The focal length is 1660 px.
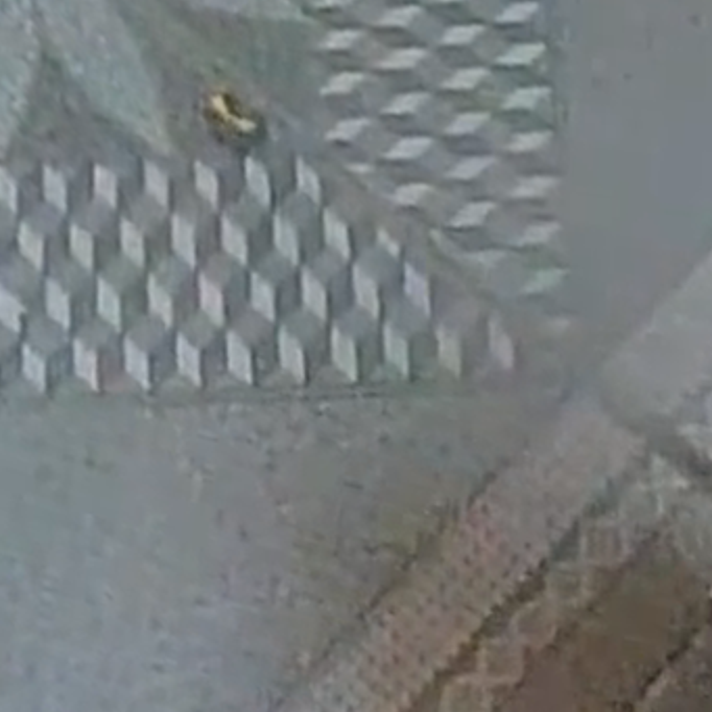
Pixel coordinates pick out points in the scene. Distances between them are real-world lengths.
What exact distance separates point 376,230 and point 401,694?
0.133 m

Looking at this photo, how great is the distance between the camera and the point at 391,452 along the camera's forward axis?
455 mm

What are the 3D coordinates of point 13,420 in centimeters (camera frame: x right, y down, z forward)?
(-9.4, 1.8, 45.5)

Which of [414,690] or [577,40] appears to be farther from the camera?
[577,40]

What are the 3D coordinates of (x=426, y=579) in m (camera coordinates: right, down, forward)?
(0.019, 0.060, 0.444)

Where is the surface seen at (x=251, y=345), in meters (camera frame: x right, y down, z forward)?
(-0.029, -0.003, 0.465)

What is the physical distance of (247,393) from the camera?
0.461 metres

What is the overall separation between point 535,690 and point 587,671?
0.015 m

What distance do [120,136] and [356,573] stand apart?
145 millimetres

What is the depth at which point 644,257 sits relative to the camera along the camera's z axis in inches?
18.88

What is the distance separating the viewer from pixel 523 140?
491 mm

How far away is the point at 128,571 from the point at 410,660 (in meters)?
0.079

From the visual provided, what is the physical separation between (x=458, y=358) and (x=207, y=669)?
0.366ft

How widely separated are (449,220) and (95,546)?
0.450 ft

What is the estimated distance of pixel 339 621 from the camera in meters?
0.439

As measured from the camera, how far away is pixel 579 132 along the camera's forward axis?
494 millimetres

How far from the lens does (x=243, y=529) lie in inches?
17.59

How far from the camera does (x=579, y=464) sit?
0.455m

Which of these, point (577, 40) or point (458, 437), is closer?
point (458, 437)

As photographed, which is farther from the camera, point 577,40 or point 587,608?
point 577,40

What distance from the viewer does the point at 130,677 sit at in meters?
0.432
